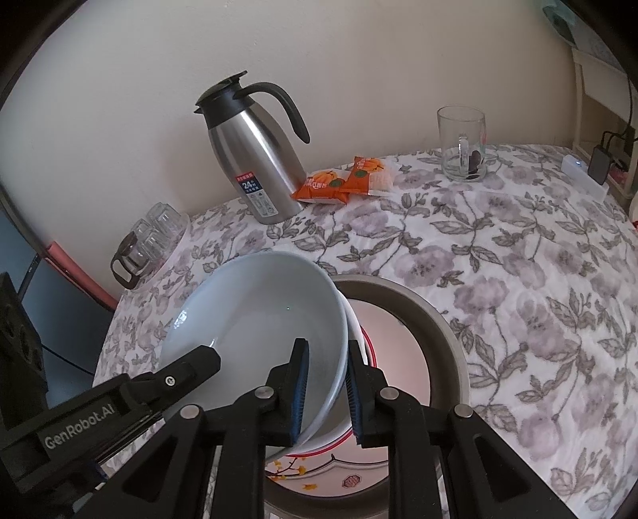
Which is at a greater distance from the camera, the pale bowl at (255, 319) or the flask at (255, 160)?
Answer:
That would be the flask.
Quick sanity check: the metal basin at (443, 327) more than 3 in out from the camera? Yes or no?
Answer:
Yes.
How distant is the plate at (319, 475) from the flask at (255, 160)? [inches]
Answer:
About 16.2 in apart.
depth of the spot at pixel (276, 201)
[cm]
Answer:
Maybe 40.3 cm.
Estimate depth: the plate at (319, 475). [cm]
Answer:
Depth: 15.6 cm.
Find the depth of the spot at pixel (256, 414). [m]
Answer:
I'd say 0.067 m.
